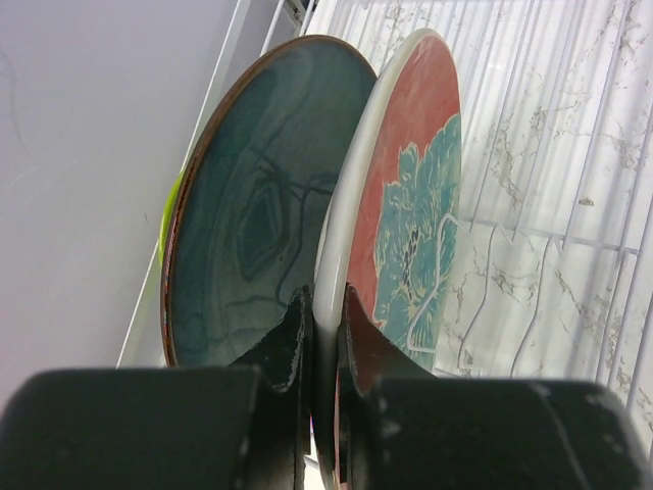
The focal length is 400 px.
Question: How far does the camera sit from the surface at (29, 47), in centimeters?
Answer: I'd estimate 26.3 centimeters.

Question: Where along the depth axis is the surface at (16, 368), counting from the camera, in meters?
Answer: 0.322 meters from the camera.

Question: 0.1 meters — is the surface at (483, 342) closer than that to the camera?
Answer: No.

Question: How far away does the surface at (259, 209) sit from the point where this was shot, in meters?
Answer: 0.167 meters or so.

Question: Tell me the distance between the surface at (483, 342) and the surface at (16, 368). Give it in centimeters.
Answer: Best guess: 37.0 centimeters.

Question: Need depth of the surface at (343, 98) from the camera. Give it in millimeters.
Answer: Estimated at 199 millimeters.

